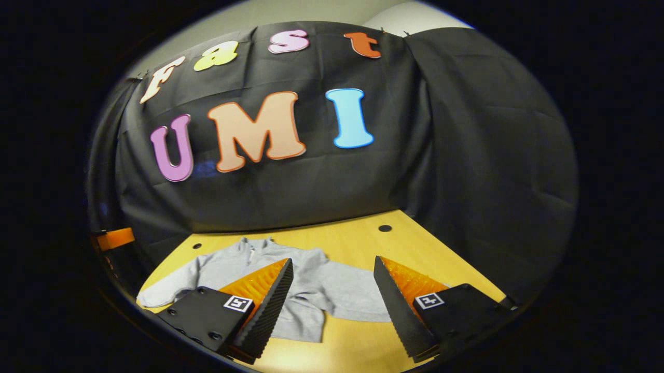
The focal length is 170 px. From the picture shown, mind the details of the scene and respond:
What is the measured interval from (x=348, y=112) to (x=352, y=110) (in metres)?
0.027

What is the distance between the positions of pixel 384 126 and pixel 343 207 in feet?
1.572

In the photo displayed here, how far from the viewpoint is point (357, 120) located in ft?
2.246

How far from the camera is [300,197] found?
69.6 cm

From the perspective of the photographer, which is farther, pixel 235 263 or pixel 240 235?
pixel 240 235

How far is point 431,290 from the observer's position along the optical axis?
0.074 m

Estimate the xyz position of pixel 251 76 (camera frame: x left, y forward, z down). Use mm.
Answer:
(367, 516, -587)

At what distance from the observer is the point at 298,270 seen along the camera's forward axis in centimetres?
41.1

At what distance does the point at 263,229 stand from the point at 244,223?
9.6 cm

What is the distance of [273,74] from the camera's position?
1.781 ft

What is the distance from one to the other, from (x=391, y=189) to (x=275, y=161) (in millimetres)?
555

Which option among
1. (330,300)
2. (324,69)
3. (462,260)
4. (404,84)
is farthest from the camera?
(404,84)

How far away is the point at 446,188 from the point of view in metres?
0.798

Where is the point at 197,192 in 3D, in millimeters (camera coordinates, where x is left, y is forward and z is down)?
(614, 573, 10)

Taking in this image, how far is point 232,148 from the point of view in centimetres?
57.5

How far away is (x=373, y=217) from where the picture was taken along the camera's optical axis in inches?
30.45

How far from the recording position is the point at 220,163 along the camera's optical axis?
22.54 inches

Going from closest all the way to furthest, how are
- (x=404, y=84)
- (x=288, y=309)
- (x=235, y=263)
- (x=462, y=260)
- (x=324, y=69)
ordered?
(x=288, y=309), (x=462, y=260), (x=235, y=263), (x=324, y=69), (x=404, y=84)

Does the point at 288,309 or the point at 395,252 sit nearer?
the point at 288,309

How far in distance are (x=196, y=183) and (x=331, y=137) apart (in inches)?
25.62

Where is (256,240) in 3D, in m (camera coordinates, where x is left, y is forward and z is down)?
(0.306, 0.593, 0.226)

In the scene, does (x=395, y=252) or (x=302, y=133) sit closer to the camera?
(x=395, y=252)

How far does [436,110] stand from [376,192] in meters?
0.670
